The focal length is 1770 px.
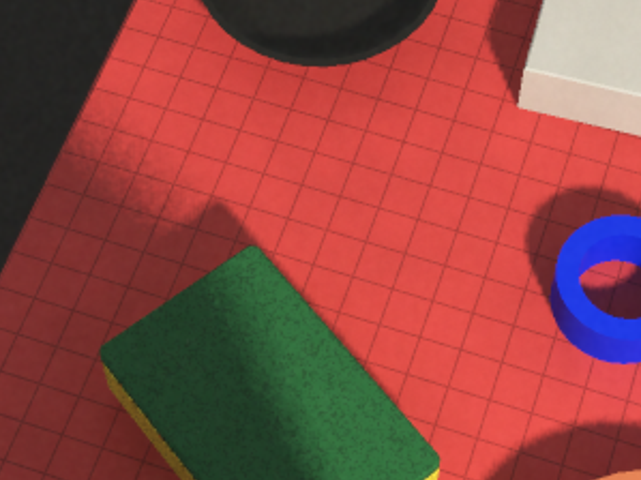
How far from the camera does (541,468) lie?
1.927 feet

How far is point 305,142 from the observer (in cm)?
64.8

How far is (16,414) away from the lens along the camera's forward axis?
1.962 feet

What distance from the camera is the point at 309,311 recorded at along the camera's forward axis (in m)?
0.583

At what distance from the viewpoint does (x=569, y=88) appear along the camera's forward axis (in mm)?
634

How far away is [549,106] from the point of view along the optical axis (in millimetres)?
647

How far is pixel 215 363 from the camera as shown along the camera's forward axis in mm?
574
